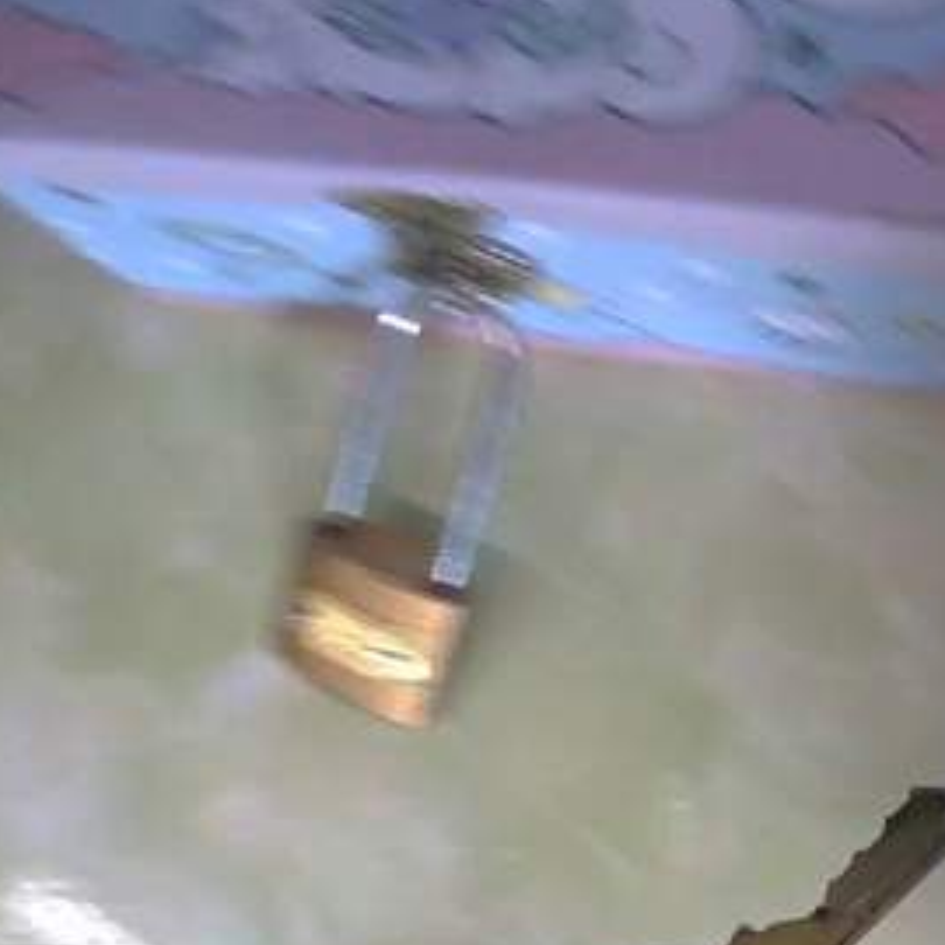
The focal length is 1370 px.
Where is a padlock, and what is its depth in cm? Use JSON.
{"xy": [379, 607], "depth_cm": 21.9}
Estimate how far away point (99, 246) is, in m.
0.229
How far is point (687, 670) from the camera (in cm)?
22.9
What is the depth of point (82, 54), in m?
0.180
